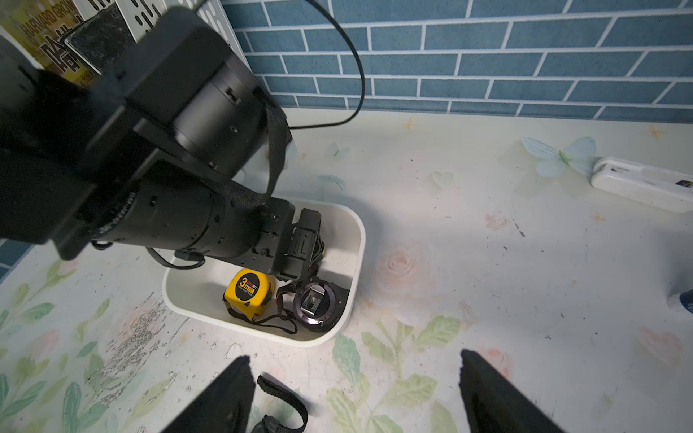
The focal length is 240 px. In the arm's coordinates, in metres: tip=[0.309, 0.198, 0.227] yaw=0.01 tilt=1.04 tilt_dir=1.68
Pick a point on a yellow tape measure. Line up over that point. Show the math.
Yellow tape measure: pixel (249, 292)
Where the gripper would land: (382, 381)
Offset right in the image ≈ -0.167 m
Offset up in the image ≈ 0.093 m
Image right, in the arm's axes = (cos(yaw), sin(yaw)) = (cos(0.01), sin(0.01)) = (1.000, 0.010)
Image up, in the arm's axes = (-sin(yaw), cos(yaw)) = (-0.010, 1.000)
Move = offset right × image right + offset up × image up = -0.167 × (1.000, 0.010) + 0.093 × (-0.010, 1.000) = (-0.168, 0.091) m
Target = tip + move = (0.309, 0.198) + (-0.168, 0.091) = (0.141, 0.289) m
Length of the move = √((-0.168)² + 0.091²) = 0.191 m
Already lined up (within 0.02 m)? 0.191 ≥ 0.02, so no
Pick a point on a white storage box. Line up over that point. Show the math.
White storage box: pixel (193, 289)
Where the gripper would land: (382, 381)
Offset right in the image ≈ -0.251 m
Offset up in the image ≈ 0.100 m
Image right, in the arm's axes = (cos(yaw), sin(yaw)) = (cos(0.01), sin(0.01)) = (1.000, 0.010)
Image up, in the arm's axes = (-sin(yaw), cos(yaw)) = (-0.010, 1.000)
Move = offset right × image right + offset up × image up = -0.251 × (1.000, 0.010) + 0.100 × (-0.010, 1.000) = (-0.252, 0.097) m
Target = tip + move = (0.309, 0.198) + (-0.252, 0.097) = (0.057, 0.295) m
Length of the move = √((-0.252)² + 0.097²) = 0.270 m
Already lined up (within 0.02 m)? 0.270 ≥ 0.02, so no
